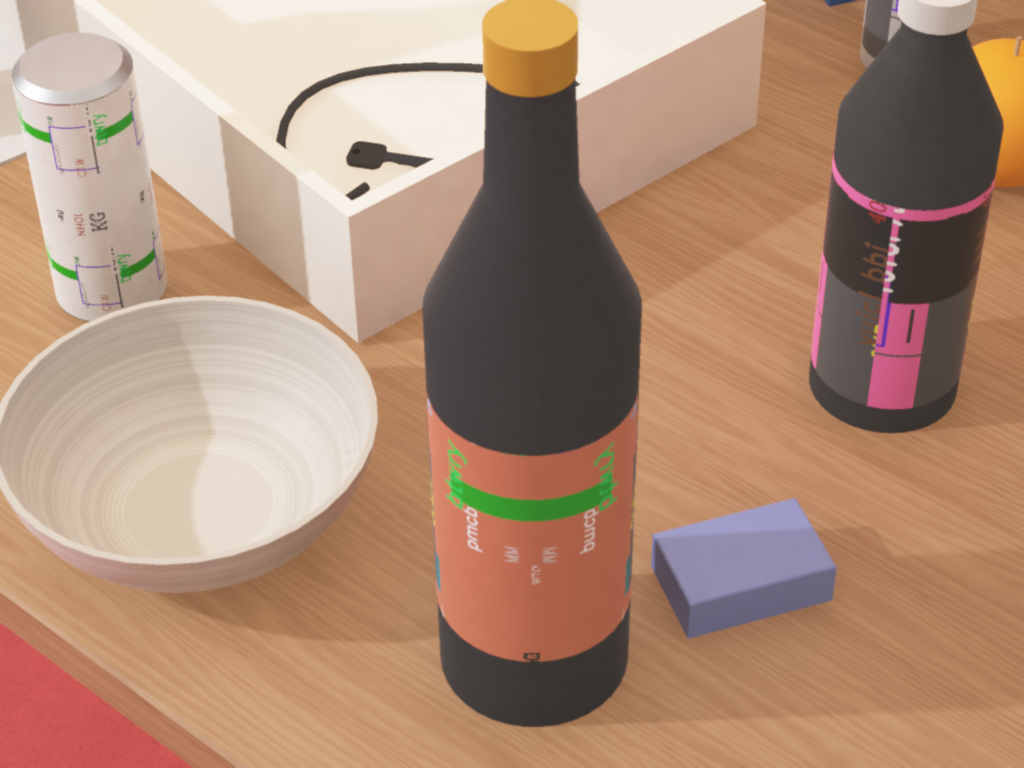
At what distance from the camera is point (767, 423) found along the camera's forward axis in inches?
38.19

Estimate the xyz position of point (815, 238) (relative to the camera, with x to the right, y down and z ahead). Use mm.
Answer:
(149, -72, 1065)

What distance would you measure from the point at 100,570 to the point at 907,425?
359 mm

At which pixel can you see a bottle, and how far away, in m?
(532,402), 0.727 m

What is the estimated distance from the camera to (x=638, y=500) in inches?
36.86

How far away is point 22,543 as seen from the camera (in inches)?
36.29

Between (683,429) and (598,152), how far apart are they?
16.2 centimetres

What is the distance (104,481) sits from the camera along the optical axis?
939 millimetres

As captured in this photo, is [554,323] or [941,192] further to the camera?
[941,192]

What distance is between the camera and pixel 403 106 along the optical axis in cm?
114.1

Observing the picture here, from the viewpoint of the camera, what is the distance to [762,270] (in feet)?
3.437

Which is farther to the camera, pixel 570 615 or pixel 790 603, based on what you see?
pixel 790 603

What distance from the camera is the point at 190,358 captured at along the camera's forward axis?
0.963m

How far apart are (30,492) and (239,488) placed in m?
0.090

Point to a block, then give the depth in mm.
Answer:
(742, 567), 878 mm

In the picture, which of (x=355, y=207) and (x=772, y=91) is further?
(x=772, y=91)

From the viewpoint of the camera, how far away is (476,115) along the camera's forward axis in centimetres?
113.4

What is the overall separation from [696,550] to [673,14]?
357mm

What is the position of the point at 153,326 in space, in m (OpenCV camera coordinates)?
(-0.158, -0.025, 0.956)
